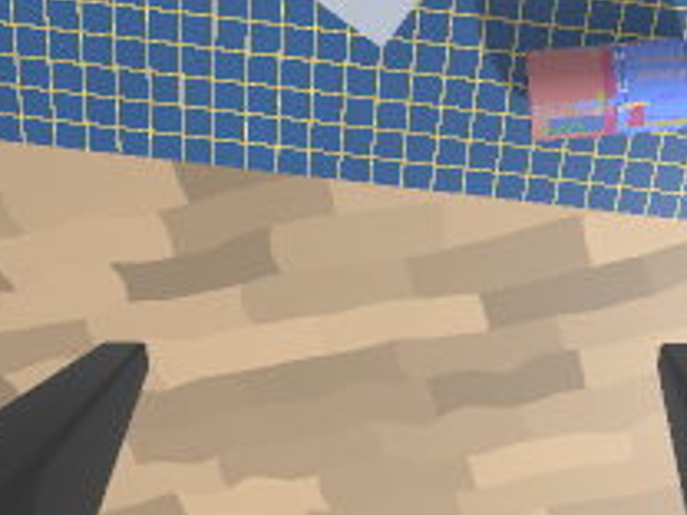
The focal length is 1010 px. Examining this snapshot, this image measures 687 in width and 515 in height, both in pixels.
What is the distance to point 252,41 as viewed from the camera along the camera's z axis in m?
0.382

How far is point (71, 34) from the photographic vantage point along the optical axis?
0.391 metres

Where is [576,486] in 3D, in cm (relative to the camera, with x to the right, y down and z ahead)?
(11.0, 10.8, 47.3)

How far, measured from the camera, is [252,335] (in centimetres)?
45.1

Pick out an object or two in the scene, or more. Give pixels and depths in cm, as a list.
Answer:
- battery (615, 87): 33.9 cm

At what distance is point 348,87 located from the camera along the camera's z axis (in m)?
0.386

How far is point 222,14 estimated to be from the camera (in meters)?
0.378

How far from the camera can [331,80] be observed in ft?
1.265

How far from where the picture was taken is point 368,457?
479 mm

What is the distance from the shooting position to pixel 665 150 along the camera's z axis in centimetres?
38.1

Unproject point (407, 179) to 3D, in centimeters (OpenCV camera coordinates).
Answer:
(2.6, -3.1, 40.2)
